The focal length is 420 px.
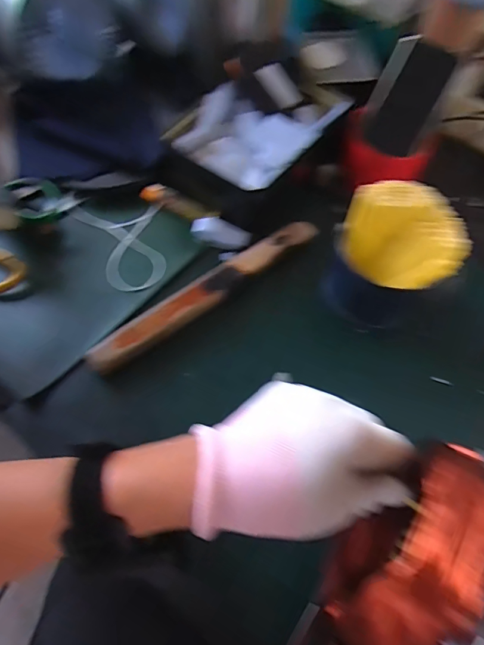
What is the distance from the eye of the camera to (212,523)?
230 mm

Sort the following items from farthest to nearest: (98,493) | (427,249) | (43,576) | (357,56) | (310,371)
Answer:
(357,56), (43,576), (310,371), (427,249), (98,493)

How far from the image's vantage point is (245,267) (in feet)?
1.485

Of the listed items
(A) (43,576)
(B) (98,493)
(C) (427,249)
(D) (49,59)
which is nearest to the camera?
(B) (98,493)

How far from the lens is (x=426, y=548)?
178mm

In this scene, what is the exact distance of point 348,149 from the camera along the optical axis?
0.515m

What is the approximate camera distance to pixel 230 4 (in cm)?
54.1

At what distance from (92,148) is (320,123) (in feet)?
1.004

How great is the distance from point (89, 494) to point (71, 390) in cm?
18.7

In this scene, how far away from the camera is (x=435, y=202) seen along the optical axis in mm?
393

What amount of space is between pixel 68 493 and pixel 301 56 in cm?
64.1

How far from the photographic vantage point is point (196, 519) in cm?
22.8

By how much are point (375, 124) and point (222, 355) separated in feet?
1.141

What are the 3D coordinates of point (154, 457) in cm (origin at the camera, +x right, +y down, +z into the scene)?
(-5.2, 8.0, 25.1)

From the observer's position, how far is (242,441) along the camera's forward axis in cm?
25.1

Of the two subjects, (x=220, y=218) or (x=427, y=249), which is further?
(x=220, y=218)

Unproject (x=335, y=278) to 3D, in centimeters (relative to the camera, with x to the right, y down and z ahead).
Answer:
(10.0, -4.8, 45.4)

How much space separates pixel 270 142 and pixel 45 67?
1.034 ft

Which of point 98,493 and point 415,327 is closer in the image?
point 98,493

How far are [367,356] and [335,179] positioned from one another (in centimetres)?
23.7

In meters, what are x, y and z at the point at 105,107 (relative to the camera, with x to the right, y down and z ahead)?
(-0.190, -0.300, 0.590)

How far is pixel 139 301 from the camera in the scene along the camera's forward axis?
0.452m

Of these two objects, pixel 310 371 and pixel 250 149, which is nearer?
pixel 310 371
